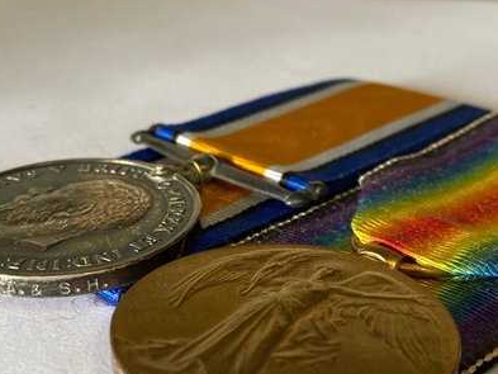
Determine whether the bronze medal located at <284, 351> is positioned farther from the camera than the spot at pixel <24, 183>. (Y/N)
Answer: N
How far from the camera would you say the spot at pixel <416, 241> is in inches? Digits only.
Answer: 7.0
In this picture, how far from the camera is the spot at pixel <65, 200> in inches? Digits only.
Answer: 7.4
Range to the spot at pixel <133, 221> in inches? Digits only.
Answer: 7.1
